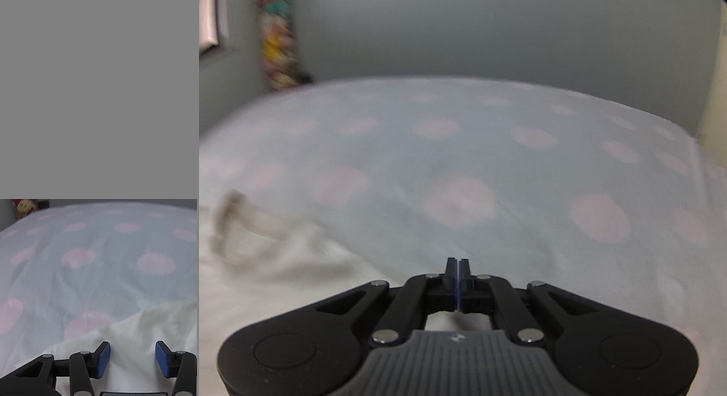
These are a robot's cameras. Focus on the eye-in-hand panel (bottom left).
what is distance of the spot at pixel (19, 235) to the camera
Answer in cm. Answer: 51.1
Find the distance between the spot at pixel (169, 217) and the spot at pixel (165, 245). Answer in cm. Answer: 23.4
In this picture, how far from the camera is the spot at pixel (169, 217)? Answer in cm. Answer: 49.2
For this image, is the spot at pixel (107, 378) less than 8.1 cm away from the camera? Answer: No.
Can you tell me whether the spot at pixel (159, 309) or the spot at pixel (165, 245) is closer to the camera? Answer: spot at pixel (159, 309)
